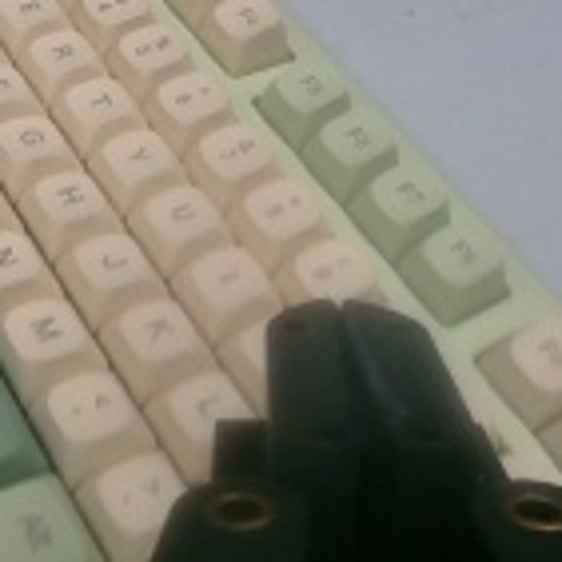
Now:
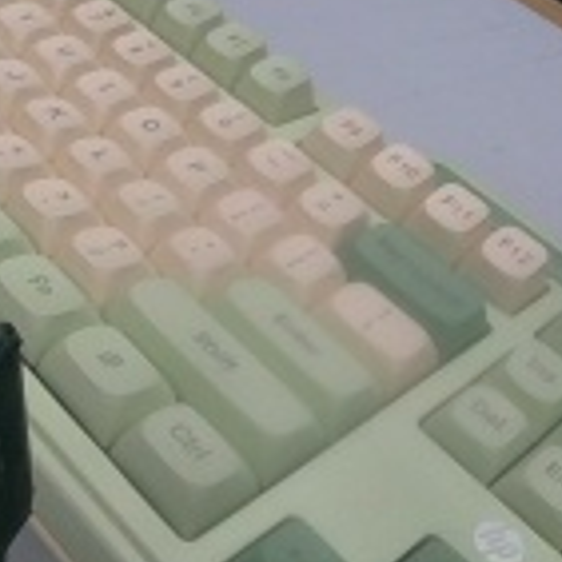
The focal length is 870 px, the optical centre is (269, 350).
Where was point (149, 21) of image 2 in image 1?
[299, 149]
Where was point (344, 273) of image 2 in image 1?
out of view
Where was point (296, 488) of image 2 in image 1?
out of view
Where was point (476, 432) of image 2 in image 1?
out of view
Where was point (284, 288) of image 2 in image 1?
out of view
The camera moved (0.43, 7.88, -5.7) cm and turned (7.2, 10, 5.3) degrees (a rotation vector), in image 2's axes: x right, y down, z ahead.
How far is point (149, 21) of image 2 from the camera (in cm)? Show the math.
Match in image 1: (299, 149)
Lens distortion: small
With the camera's turn undone = (299, 149) rotated by (-7.2, -10, -5.3) degrees = (134, 265)
Disparity in y = 265 - 21 = 244 px
Pixels from centre = 265 - 350 = -85 px
Depth = (focal length × move down - pixels from centre × move ahead) / disparity = (870 × 7.88 - (-85) × (-5.7)) / 244 = (6855.6 - 484.5) / 244 = 6371.1 / 244 = 26.1 cm
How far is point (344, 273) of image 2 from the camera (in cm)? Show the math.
Match in image 1: out of view, so can't triangulate
Estimated depth ≈ 20.2 cm
